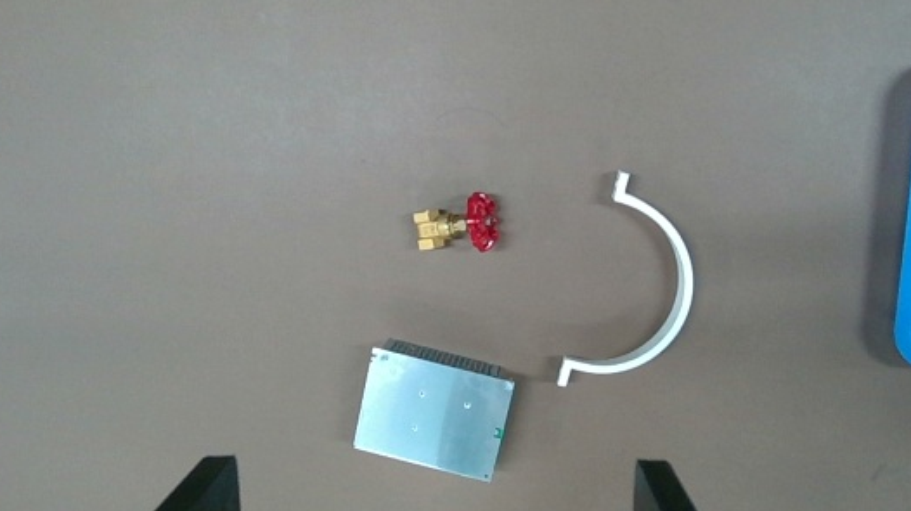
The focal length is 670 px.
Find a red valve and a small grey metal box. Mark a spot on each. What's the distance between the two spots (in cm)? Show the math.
Red valve: pixel (482, 222), depth ≈ 57.2 cm
Small grey metal box: pixel (435, 407), depth ≈ 60.3 cm
Difference in the image plane ≈ 17.1 cm
Depth difference = 60.3 − 57.2 = 3.1 cm
Total distance = √(difference in the image plane² + depth difference²) = √(17.1² + 3.1²) = 17.4 cm
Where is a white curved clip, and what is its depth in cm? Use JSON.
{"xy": [636, 357], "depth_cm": 59.7}
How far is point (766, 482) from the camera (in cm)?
62.3
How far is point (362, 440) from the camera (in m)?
0.61
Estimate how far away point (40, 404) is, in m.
0.68
